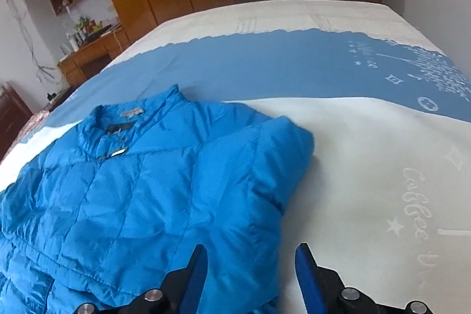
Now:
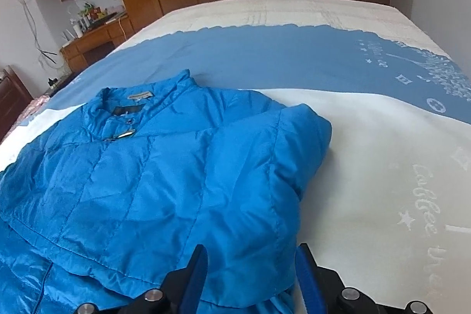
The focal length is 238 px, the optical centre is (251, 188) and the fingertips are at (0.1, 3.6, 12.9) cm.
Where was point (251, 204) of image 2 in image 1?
[233, 221]
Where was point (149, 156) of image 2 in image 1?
[139, 174]
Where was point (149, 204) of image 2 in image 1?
[140, 222]
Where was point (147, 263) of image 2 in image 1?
[138, 278]
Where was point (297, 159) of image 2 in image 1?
[276, 174]
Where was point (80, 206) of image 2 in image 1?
[77, 225]
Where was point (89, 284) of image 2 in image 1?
[87, 298]
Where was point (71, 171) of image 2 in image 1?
[68, 190]
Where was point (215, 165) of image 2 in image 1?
[200, 182]
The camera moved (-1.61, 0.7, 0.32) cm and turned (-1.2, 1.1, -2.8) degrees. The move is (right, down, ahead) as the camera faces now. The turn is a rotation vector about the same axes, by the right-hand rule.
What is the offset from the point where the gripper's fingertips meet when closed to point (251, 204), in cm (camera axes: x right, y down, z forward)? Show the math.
Same point in image 1: (233, 221)
Lens distortion: small
Corrected for the turn = (233, 221) rotated by (1.2, -1.1, 2.8) degrees = (227, 215)
Shift in x = 227 - 251 = -24 px
Pixels from centre = 227 - 251 = -24 px
Depth = (focal length * move right - pixels from centre * move ahead) / shift = (238 * (-1.61) - (-24) * 0.32) / (-24) = (-383.18 - (-7.68)) / (-24) = -375.5 / (-24) = 15.6 cm
Right of the camera = (x - centre x) * depth / focal length = (251 - 251) * 15.6 / 238 = 0.0 cm
Down from the camera = (y - centre y) * depth / focal length = (204 - 188) * 15.6 / 238 = 1.0 cm
From the fingertips = (right, down, depth) - fingertips = (0.0, 1.0, 15.6) - (0.1, 3.6, 12.9) = (-0.1, -2.6, 2.7) cm
Would closing now pinch that exact spot? no
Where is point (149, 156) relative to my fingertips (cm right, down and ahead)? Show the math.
Same point in image 1: (139, 174)
Lens distortion: too large to triangulate
Depth by eye ≈ 21.8 cm
Right of the camera ≈ -10.0 cm
Down from the camera ≈ -3.1 cm
From the fingertips = (right, down, depth) - fingertips = (-10.0, -3.1, 21.8) - (0.1, 3.6, 12.9) = (-10.1, -6.7, 8.9) cm
Would closing now pinch that exact spot? no
